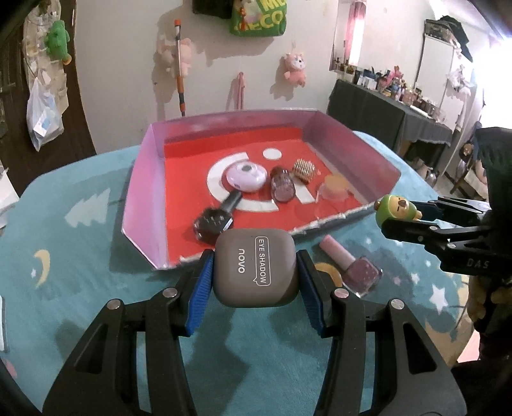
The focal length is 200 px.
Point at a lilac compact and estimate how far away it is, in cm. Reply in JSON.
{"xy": [246, 176], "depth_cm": 24.9}
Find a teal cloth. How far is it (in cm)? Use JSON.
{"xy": [251, 361], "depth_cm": 12.2}
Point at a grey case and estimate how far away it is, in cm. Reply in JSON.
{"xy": [255, 273], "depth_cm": 10.1}
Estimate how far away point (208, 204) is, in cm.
24.1
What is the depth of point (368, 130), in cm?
108.8
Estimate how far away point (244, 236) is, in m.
0.115
